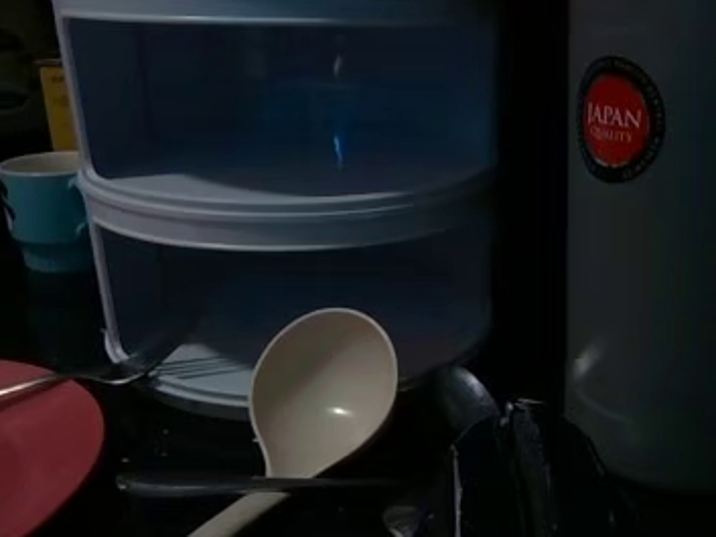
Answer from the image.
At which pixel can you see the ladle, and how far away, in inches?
(x=315, y=384), 15in
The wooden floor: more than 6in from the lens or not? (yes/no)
I don't see the wooden floor anywhere in the frame.
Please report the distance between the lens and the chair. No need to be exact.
I can't find the chair in this picture.
